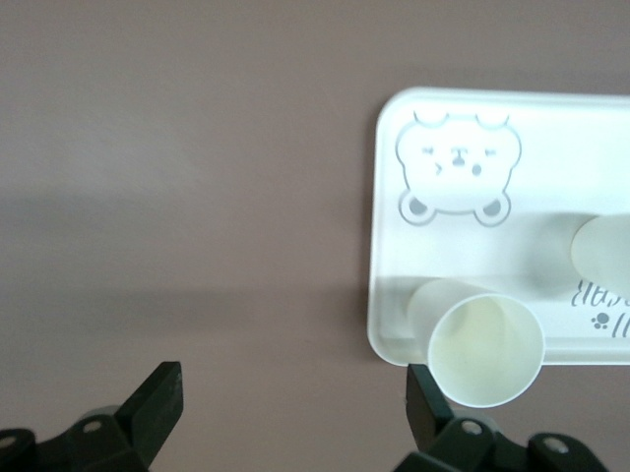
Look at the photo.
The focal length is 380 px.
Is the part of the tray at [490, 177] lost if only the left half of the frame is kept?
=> yes
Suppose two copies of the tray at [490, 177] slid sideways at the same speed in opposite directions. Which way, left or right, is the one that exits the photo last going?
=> left
